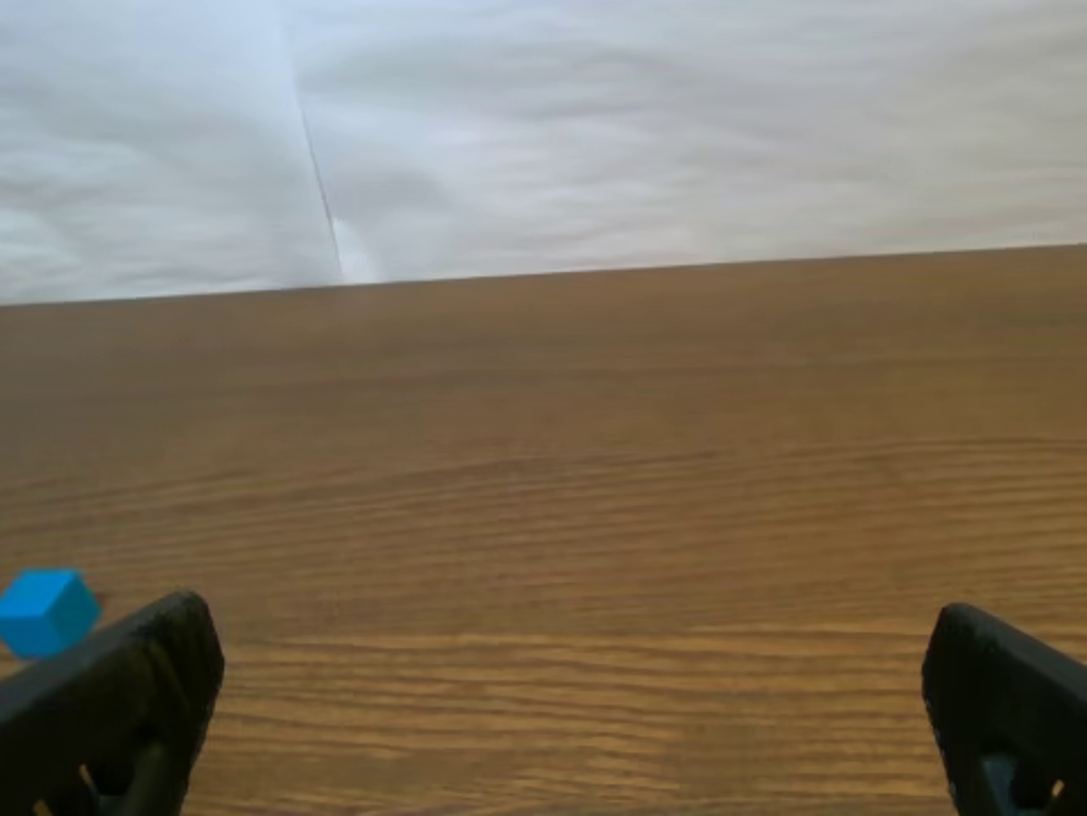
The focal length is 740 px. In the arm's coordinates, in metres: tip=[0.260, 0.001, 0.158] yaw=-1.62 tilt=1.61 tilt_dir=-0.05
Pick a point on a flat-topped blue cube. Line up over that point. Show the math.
Flat-topped blue cube: pixel (44, 610)
Where the gripper would land: below the picture
Error right in the picture: about -0.244 m
Error up in the picture: about 0.134 m
Picture right, in the arm's axes = (cos(yaw), sin(yaw)) = (cos(-1.62), sin(-1.62)) = (-0.049, -0.999)
Picture up, in the arm's axes = (-sin(yaw), cos(yaw)) = (0.999, -0.049)
Move = error right * picture right + error up * picture up = -0.244 * (-0.049, -0.999) + 0.134 * (0.999, -0.049) = (0.146, 0.237) m
New position = tip + move = (0.260, 0.001) + (0.146, 0.237) = (0.406, 0.238) m
Length of the move = sqrt(0.146^2 + 0.237^2) = 0.278 m
Lined up before moving (within 0.02 m)? 0.278 >= 0.02, so no
